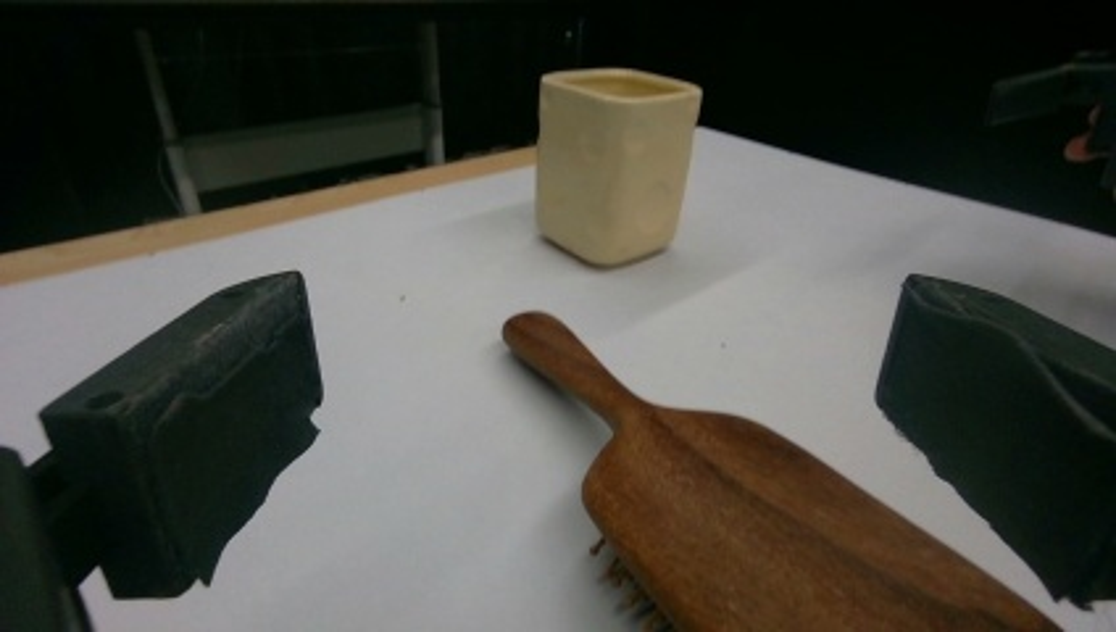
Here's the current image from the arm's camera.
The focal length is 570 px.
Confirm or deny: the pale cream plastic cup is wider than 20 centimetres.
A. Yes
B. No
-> B.
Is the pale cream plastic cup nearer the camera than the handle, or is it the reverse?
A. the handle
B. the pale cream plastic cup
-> A.
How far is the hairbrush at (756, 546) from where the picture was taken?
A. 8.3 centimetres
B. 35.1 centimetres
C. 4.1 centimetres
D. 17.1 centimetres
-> D.
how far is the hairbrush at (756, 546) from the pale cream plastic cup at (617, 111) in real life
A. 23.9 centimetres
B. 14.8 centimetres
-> A.
